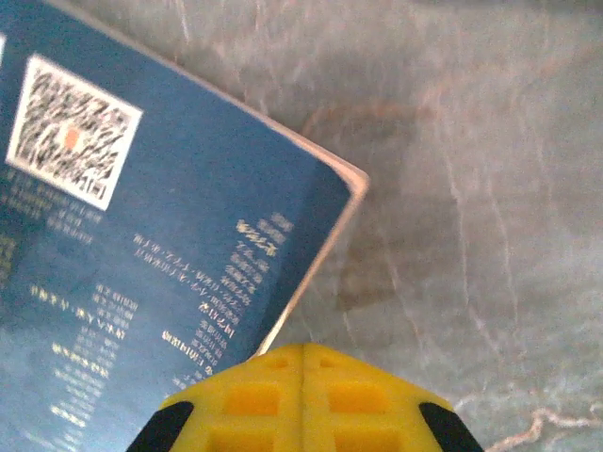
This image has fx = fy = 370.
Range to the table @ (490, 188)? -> It's roughly 8.2 cm from the lens.
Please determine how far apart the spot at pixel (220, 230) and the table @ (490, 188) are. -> 6.2 cm
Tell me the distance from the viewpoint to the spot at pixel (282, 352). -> The spot at pixel (282, 352) sits about 8.4 cm away.
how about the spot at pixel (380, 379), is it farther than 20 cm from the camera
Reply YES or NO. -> NO
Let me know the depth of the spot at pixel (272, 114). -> Estimated at 8.3 cm.
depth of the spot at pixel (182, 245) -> 8.9 cm, roughly.
